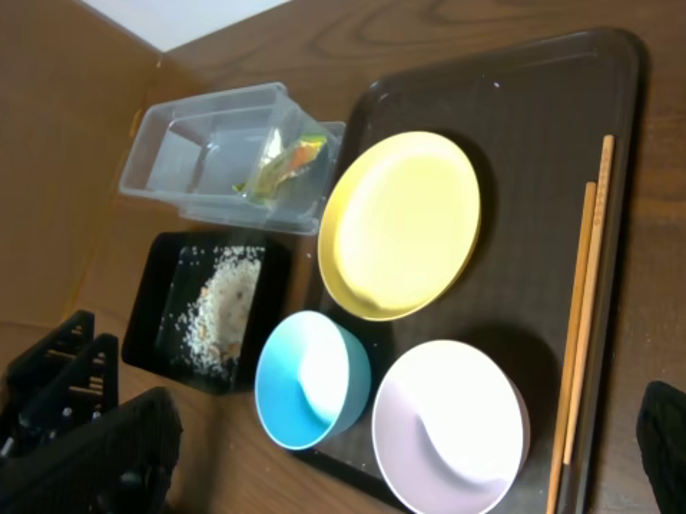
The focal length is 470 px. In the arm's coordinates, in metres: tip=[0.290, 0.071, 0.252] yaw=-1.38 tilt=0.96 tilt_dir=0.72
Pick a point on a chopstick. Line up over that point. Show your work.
Chopstick: pixel (590, 186)
Where the gripper would land: (638, 429)
Gap right in the picture ≈ -0.005 m
Gap up in the picture ≈ 0.170 m
Picture right, in the arm's axes = (cos(yaw), sin(yaw)) = (cos(-1.38), sin(-1.38)) = (0.190, -0.982)
Picture up, in the arm's axes = (-sin(yaw), cos(yaw)) = (0.982, 0.190)
Move = gap right × picture right + gap up × picture up = -0.005 × (0.190, -0.982) + 0.170 × (0.982, 0.190) = (0.166, 0.037) m
New position = tip + move = (0.290, 0.071) + (0.166, 0.037) = (0.456, 0.108) m
Length of the move = √(0.166² + 0.037²) = 0.170 m
Lined up to begin with (within 0.02 m)? 0.170 ≥ 0.02, so no
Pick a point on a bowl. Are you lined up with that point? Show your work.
Bowl: pixel (450, 414)
Where the gripper would land: (638, 429)
Gap right in the picture ≈ -0.131 m
Gap up in the picture ≈ 0.010 m
Picture right, in the arm's axes = (cos(yaw), sin(yaw)) = (cos(-1.38), sin(-1.38)) = (0.190, -0.982)
Picture up, in the arm's axes = (-sin(yaw), cos(yaw)) = (0.982, 0.190)
Move = gap right × picture right + gap up × picture up = -0.131 × (0.190, -0.982) + 0.010 × (0.982, 0.190) = (-0.015, 0.131) m
New position = tip + move = (0.290, 0.071) + (-0.015, 0.131) = (0.275, 0.202) m
Length of the move = √((-0.015)² + 0.131²) = 0.132 m
Lined up (within 0.02 m)? 0.132 ≥ 0.02, so no
